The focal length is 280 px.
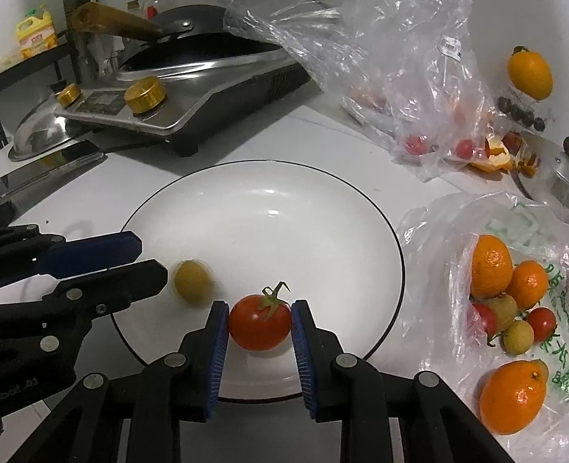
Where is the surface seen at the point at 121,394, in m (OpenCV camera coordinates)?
(-0.046, 0.048, 0.060)

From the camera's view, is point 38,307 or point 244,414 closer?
point 38,307

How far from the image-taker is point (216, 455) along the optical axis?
97mm

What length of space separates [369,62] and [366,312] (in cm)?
28.1

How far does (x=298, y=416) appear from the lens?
114mm

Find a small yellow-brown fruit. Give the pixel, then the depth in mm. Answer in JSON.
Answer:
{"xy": [192, 279], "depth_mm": 152}

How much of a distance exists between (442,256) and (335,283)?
2.66 inches

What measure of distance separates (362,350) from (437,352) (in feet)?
0.137

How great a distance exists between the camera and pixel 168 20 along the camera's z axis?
331 millimetres

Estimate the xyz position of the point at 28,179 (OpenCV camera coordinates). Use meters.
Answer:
(-0.300, -0.065, 0.216)

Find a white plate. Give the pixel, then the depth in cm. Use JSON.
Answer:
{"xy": [263, 194], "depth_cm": 21.3}

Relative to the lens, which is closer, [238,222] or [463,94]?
[238,222]

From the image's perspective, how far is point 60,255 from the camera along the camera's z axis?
101 mm

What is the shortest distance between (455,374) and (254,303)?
0.401ft

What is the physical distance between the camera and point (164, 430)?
47mm

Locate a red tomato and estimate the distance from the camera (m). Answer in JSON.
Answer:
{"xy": [259, 323], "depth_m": 0.112}

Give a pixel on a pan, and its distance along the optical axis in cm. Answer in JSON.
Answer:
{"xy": [204, 49], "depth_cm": 31.3}

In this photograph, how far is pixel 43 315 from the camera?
0.208 feet

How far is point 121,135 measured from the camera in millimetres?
325

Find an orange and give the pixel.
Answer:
(529, 72)

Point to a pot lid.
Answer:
(562, 176)

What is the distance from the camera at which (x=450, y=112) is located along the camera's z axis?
253 mm

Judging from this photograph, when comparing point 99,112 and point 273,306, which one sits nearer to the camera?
point 273,306
